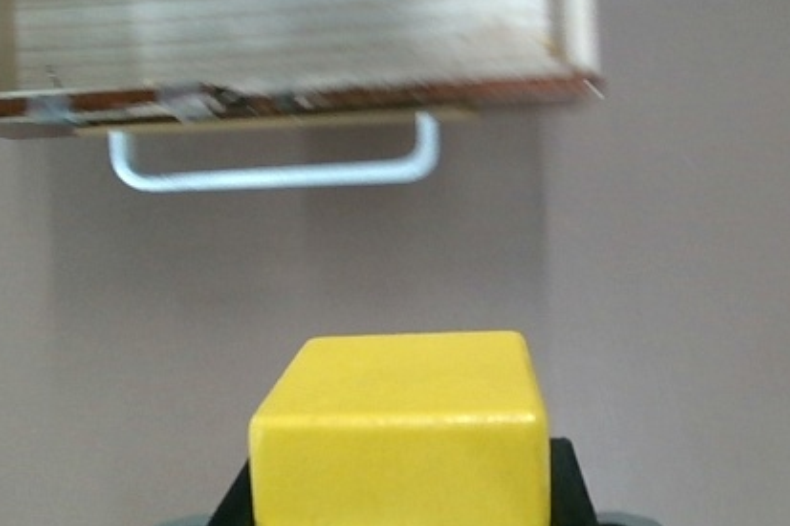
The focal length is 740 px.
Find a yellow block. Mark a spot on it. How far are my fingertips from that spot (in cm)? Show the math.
Where the fingertips would meet: pixel (414, 473), depth ~ 16.4 cm
Yellow block: pixel (402, 444), depth ~ 12.8 cm
Ahead = object depth - fingertip depth = 12.8 - 16.4 = -3.6 cm
Right of the fingertips ~ 0.0 cm
Down from the fingertips ~ -1.8 cm
Distance = sqrt(ahead**2 + right**2 + down**2) = sqrt((-3.6)**2 + 0.0**2 + (-1.8)**2) = 4.0 cm
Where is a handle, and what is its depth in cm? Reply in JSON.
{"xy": [396, 171], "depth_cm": 51.5}
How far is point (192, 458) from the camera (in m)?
0.52
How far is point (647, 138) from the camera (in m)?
0.53
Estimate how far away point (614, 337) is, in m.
0.52
